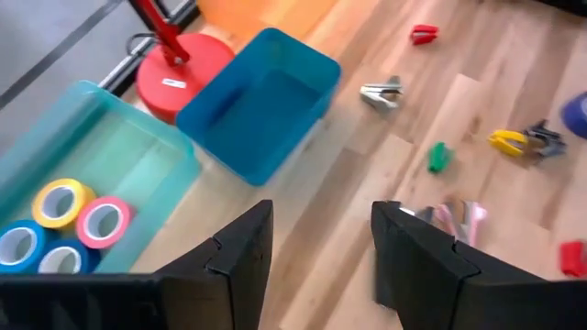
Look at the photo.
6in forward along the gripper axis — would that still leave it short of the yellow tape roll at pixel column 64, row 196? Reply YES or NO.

YES

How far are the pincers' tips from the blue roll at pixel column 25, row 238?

About 40.8cm

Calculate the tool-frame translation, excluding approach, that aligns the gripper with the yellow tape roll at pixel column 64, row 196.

30.8cm left, 10.8cm down

